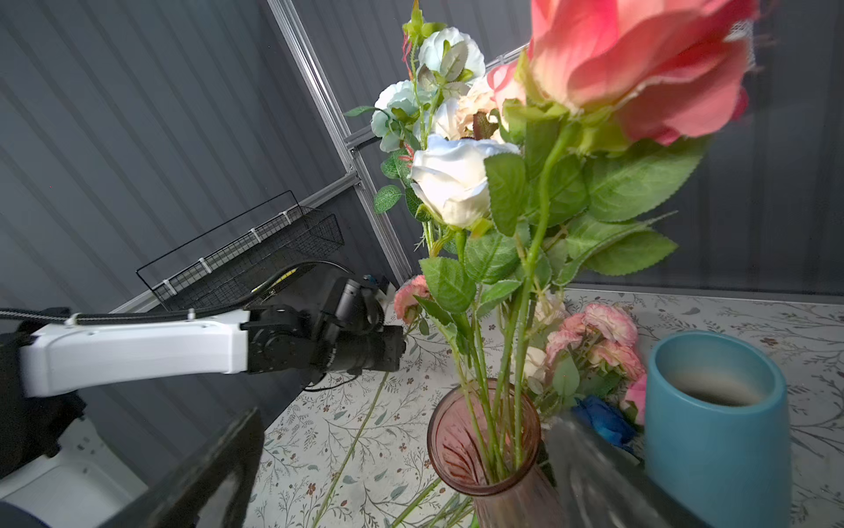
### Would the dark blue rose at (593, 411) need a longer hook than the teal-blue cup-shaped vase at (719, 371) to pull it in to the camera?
Yes

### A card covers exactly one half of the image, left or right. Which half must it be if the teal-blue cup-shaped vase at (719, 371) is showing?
Left

